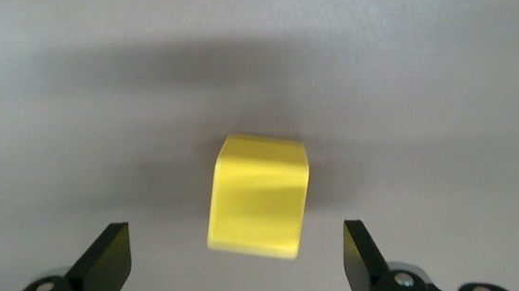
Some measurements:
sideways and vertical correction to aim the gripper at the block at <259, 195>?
Right 1.0 cm, up 0.4 cm
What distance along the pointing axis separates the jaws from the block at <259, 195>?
Approximately 2.8 cm
